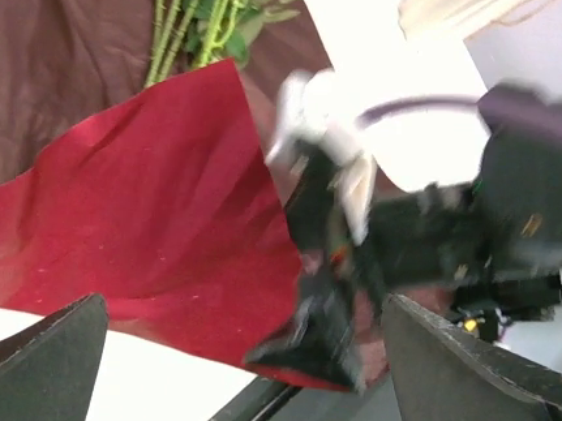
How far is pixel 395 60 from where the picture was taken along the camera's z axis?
66.0 centimetres

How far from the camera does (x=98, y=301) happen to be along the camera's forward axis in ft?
0.465

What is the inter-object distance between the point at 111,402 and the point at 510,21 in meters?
0.706

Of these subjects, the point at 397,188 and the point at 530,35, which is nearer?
the point at 397,188

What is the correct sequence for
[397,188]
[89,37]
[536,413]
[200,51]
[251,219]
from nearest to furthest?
1. [536,413]
2. [251,219]
3. [89,37]
4. [200,51]
5. [397,188]

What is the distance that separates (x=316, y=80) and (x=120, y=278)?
0.225 m

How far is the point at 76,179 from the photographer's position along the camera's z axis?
0.369 metres

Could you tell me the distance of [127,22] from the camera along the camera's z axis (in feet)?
1.527

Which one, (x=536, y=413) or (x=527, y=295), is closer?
(x=536, y=413)

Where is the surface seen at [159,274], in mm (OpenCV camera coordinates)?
(-93, 49, 386)

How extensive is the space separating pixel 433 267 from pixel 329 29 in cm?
41.1

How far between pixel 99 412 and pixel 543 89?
28.23 inches

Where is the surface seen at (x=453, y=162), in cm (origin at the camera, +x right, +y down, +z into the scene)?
(22.2, -6.1, 68.4)

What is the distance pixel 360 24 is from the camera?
63.7 cm

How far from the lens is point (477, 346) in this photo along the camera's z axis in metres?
0.103

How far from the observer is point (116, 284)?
38.5 cm

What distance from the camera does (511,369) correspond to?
3.55 inches

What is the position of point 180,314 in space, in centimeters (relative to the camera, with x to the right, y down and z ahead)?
(-8.2, 8.5, 40.9)

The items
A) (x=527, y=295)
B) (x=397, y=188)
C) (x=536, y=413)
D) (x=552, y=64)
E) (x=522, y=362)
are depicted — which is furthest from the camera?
(x=552, y=64)

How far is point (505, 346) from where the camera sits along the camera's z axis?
2.170 feet

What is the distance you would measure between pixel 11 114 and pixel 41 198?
80 millimetres

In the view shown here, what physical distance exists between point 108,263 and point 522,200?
28.7cm

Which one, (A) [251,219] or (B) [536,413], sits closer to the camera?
(B) [536,413]
